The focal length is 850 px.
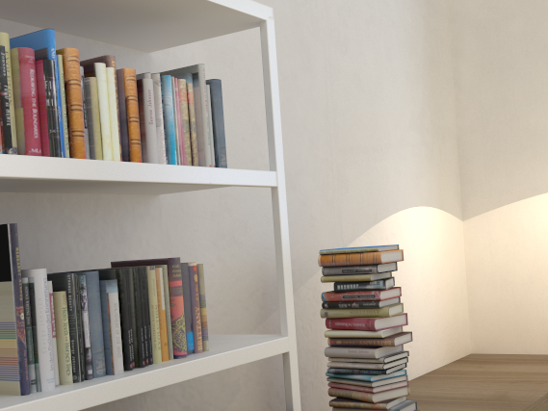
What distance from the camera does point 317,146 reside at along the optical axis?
360 cm

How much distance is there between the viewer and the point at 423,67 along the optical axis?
4708mm

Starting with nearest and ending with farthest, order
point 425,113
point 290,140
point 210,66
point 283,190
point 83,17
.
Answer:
1. point 83,17
2. point 283,190
3. point 210,66
4. point 290,140
5. point 425,113

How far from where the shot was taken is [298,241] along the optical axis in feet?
11.1

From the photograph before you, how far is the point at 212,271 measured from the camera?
288 centimetres

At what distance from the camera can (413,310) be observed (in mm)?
4349

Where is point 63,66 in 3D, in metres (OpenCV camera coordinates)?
(-0.45, -0.29, 1.82)

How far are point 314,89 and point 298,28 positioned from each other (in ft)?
0.85

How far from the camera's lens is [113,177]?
1.82 meters

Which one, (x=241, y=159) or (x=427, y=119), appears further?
(x=427, y=119)

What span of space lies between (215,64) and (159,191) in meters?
0.68

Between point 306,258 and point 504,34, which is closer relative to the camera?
point 306,258

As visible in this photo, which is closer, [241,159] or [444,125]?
[241,159]

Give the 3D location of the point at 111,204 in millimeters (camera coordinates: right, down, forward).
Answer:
(-475, -3, 2478)

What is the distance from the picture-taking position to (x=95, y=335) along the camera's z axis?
182 centimetres

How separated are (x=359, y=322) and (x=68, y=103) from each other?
155cm

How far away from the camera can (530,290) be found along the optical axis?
4.87 meters

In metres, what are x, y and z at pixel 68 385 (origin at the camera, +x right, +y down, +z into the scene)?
(-0.42, 0.37, 1.73)

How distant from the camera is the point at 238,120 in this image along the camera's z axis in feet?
10.2

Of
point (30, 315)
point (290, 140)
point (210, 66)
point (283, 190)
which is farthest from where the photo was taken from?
point (290, 140)

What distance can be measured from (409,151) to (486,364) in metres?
1.22

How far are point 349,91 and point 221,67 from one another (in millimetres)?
1008

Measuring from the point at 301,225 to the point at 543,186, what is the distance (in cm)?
198
